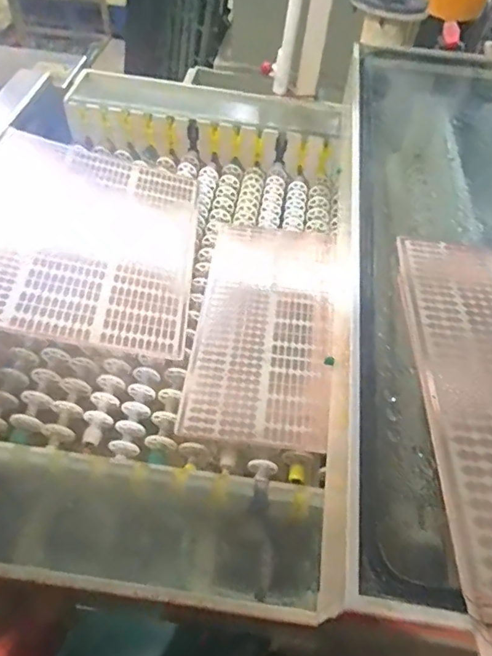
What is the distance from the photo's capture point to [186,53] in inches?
79.39

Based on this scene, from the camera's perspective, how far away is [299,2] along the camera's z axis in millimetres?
873

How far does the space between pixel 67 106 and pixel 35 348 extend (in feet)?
1.70

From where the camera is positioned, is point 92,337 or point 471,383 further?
point 92,337

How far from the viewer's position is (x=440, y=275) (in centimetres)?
51.3

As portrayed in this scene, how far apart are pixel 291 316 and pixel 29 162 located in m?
0.51

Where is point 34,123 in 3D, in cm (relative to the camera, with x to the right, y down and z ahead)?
(-42.6, -40.9, 96.5)

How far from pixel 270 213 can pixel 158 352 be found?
364mm

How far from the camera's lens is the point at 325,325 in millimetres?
715

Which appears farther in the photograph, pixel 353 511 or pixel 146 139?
pixel 146 139

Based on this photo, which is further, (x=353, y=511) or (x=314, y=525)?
(x=314, y=525)

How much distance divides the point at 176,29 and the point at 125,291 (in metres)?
1.76

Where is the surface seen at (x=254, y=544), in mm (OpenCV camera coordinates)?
(9, 240, 507)

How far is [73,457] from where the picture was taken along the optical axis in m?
0.50

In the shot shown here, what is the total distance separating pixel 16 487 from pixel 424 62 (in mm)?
951

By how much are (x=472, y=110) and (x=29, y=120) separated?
2.775 feet

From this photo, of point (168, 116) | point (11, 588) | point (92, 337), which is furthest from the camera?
point (168, 116)

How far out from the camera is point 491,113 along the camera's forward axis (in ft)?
2.81

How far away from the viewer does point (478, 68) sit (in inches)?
33.84

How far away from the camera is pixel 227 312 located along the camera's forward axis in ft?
2.32

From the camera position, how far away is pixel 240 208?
86.9 centimetres

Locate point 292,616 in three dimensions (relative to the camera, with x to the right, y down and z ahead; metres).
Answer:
(0.043, 0.270, 0.424)

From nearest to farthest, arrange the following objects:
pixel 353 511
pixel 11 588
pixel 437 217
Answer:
pixel 353 511 < pixel 11 588 < pixel 437 217
